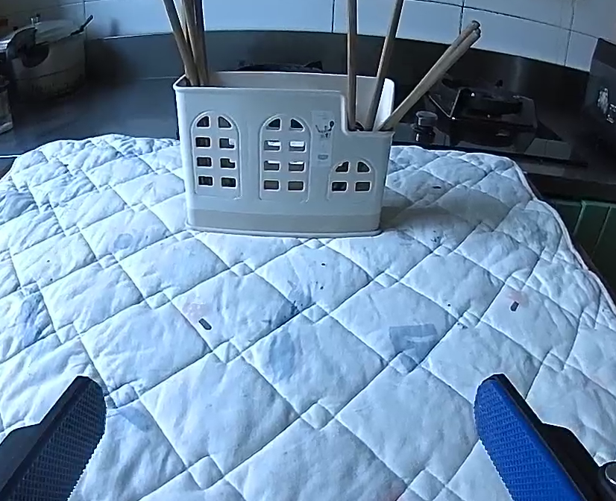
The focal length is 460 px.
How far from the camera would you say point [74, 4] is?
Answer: 98.9 cm
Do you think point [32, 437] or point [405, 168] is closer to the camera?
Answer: point [32, 437]
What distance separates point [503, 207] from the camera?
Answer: 51.3 cm
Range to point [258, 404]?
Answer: 27.6 cm
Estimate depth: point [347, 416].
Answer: 27.3 cm
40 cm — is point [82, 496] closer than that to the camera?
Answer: yes
